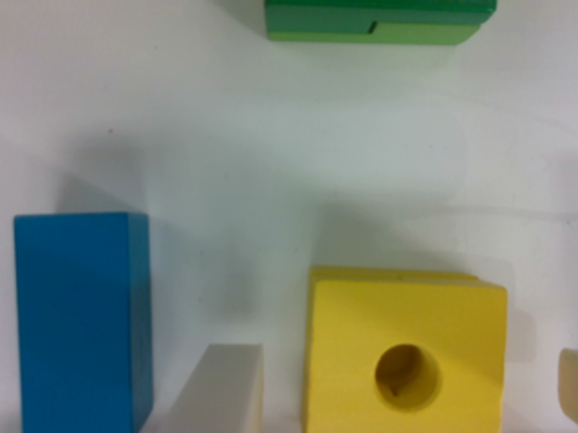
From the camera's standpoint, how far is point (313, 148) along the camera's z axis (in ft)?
0.56

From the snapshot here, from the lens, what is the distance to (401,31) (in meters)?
0.16

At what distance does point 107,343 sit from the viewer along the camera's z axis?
0.14 metres

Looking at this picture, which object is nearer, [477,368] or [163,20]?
[477,368]

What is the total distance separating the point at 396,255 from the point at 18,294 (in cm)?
10.7

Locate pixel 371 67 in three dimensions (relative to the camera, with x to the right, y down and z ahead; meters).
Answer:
(0.025, -0.046, 0.172)

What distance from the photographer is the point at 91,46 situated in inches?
6.69

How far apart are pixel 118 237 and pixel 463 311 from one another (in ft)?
0.30

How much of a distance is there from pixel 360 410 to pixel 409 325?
2.5cm

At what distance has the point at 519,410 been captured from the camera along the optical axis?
175 mm

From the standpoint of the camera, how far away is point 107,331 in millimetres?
142

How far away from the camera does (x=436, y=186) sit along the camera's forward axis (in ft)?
0.57

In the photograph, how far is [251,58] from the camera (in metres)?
0.17

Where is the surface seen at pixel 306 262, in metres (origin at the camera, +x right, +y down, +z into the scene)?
(0.005, 0.015, 0.172)

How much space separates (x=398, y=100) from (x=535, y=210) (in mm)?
55

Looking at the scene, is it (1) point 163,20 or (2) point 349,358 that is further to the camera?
(1) point 163,20

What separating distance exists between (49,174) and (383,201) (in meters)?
0.10

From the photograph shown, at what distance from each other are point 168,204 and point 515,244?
108mm

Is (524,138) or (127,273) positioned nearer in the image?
(127,273)

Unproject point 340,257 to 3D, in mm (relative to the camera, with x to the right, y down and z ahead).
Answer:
(16, 13, 173)

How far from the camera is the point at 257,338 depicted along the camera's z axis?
0.17 metres
